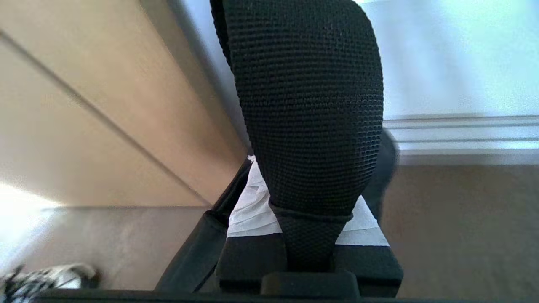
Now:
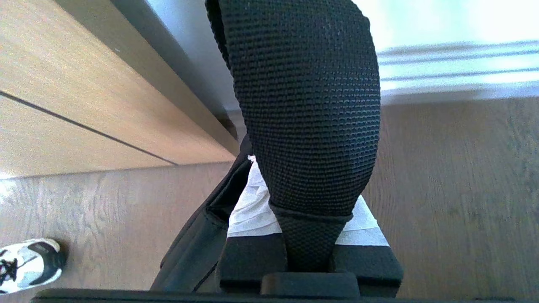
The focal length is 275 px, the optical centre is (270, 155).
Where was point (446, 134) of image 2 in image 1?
[462, 195]
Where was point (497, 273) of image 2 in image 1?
out of view
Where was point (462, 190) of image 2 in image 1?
[482, 250]
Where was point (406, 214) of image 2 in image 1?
[425, 270]
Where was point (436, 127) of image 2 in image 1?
[451, 187]
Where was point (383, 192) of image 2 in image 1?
[401, 246]
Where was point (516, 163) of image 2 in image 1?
[538, 228]
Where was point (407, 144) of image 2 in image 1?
[424, 201]
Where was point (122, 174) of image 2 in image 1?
[160, 211]
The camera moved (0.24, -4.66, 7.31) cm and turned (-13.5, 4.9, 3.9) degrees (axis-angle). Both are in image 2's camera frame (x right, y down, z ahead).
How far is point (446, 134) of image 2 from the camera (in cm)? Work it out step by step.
Match in image 1: (462, 195)
Lens distortion: small
Without the rotation = (462, 195) rotated by (13.5, -4.9, -3.9) degrees = (429, 118)
Shift in x = 429 - 446 = -17 px
Pixels from centre = 429 - 270 = 159 px
Depth = (focal length * move right - pixels from centre * move ahead) / shift = (275 * 0.24 - 159 * 7.31) / (-17) = (66 - 1162.29) / (-17) = -1096.29 / (-17) = 64.5 cm
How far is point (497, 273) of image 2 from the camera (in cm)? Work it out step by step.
Match in image 1: out of view, so can't triangulate
Depth by eye ≈ 55.6 cm
